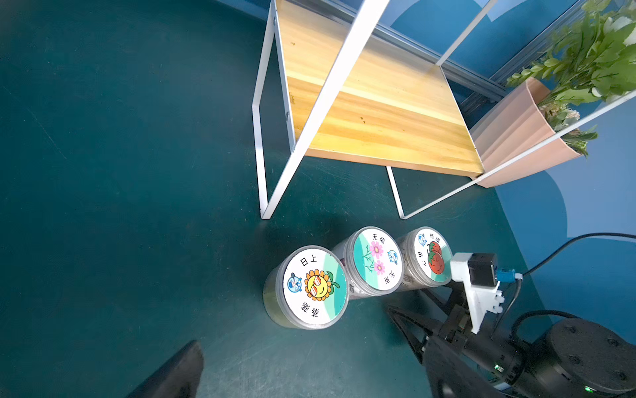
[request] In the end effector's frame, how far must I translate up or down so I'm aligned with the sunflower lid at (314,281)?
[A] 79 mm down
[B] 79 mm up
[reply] [A]
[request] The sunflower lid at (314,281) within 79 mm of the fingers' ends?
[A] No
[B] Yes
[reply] [A]
